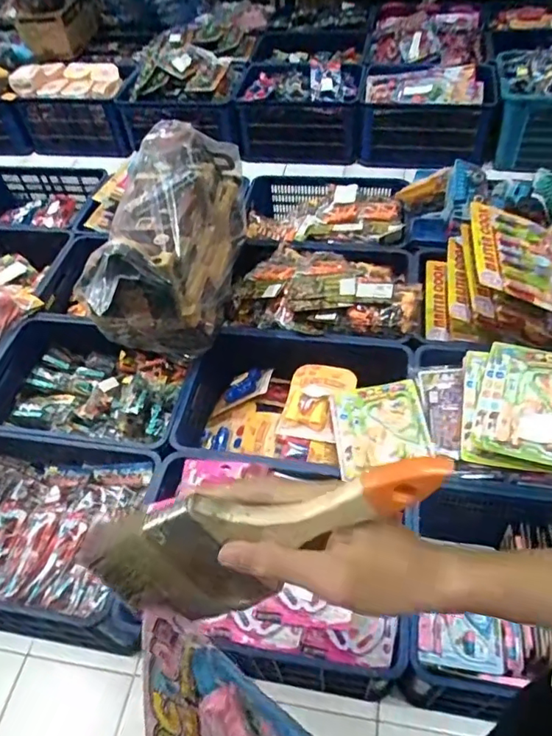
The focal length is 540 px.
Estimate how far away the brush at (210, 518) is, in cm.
32.1
